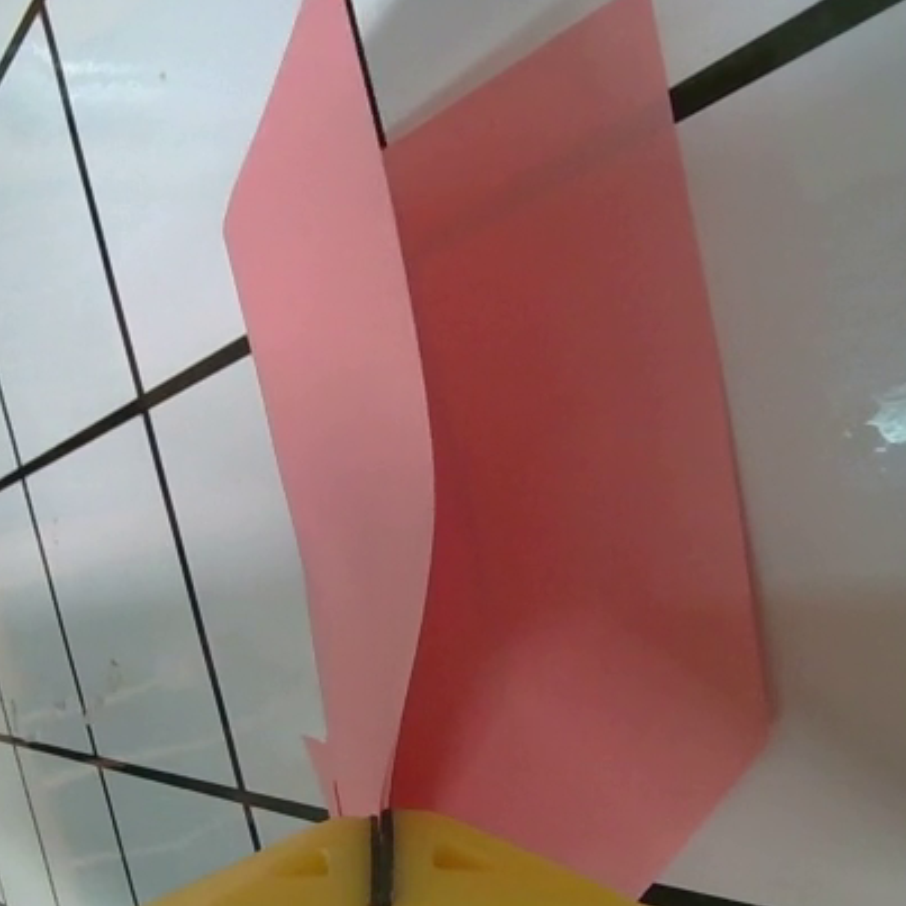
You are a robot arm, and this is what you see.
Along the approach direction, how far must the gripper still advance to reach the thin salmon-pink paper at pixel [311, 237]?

3.6 inches along the approach axis.

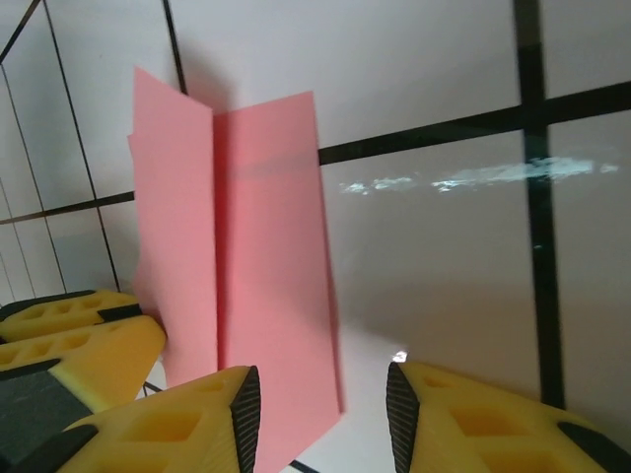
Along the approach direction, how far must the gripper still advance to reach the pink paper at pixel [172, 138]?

2.5 inches along the approach axis.

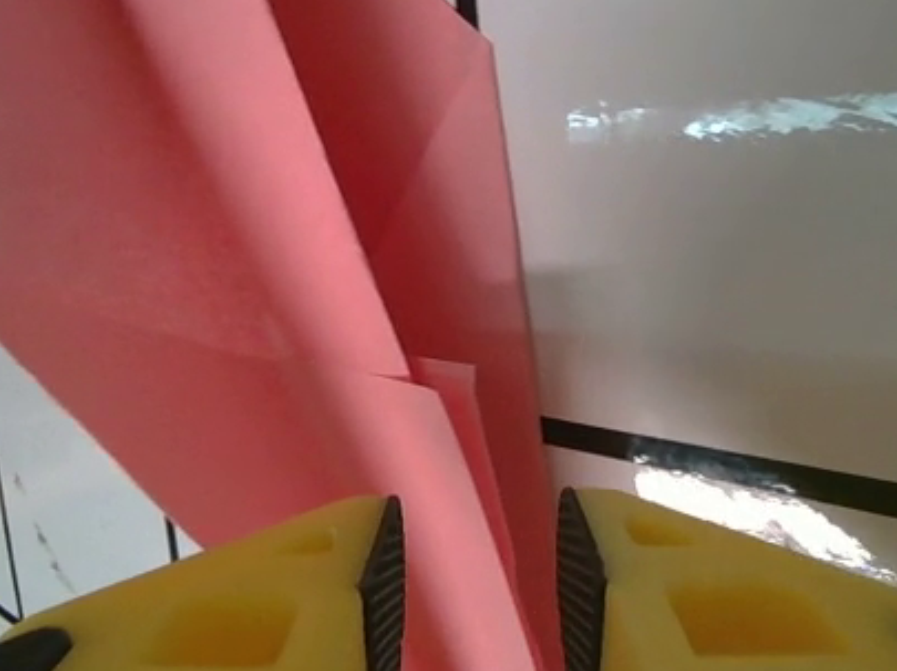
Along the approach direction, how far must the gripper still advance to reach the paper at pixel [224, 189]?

2.2 inches along the approach axis.

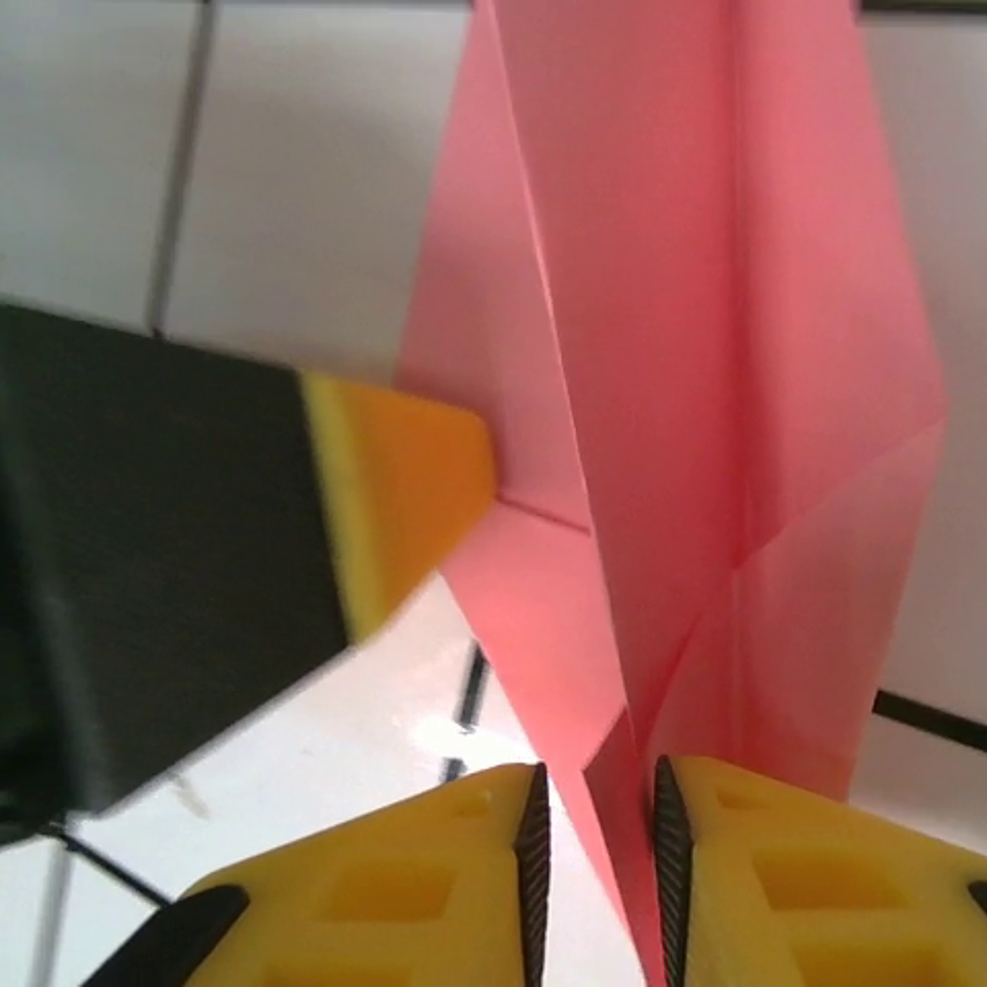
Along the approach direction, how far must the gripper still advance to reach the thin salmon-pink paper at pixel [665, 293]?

2.2 inches along the approach axis.

